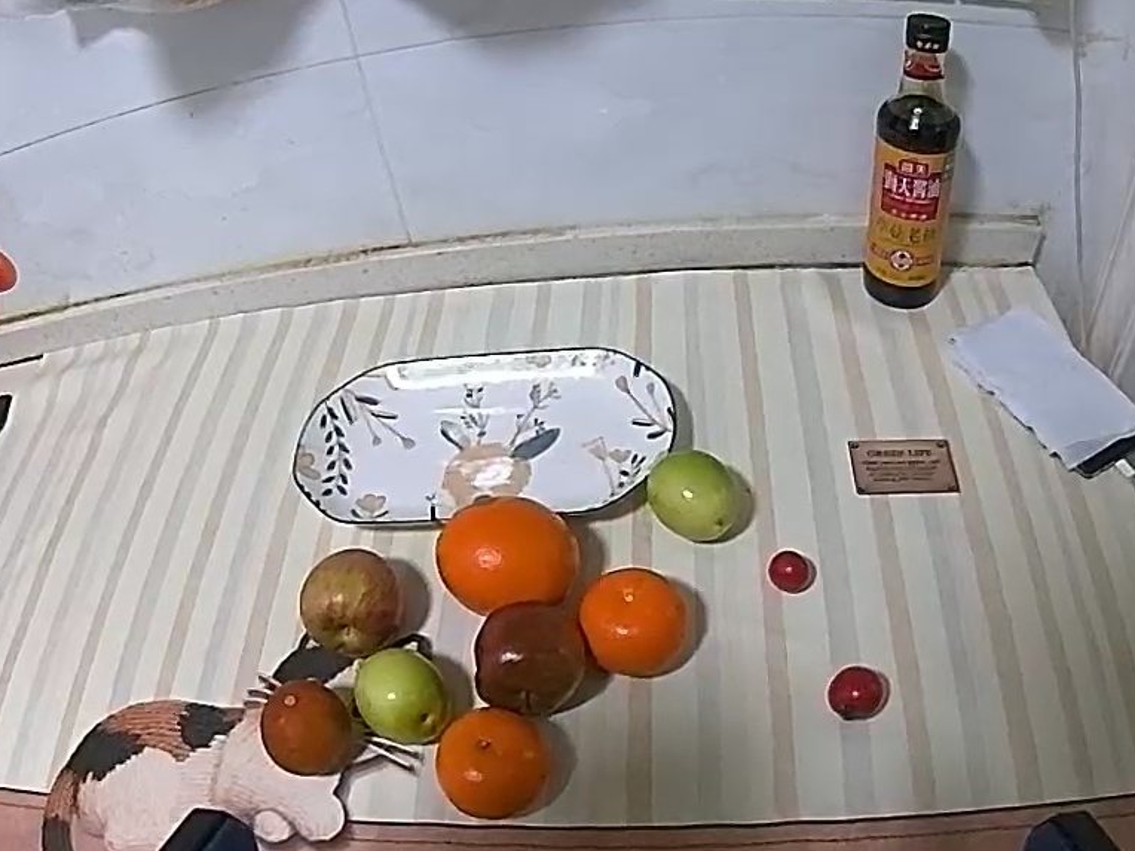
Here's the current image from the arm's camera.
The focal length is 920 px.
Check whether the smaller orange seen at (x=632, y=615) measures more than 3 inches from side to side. No
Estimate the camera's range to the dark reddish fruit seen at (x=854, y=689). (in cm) 51.3 centimetres
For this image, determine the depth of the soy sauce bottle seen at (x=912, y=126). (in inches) 23.2 inches
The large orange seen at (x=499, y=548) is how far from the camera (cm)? 53.4 centimetres
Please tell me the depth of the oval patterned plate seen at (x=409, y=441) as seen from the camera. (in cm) 66.3 centimetres
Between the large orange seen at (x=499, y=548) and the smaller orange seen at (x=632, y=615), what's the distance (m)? 0.087 metres
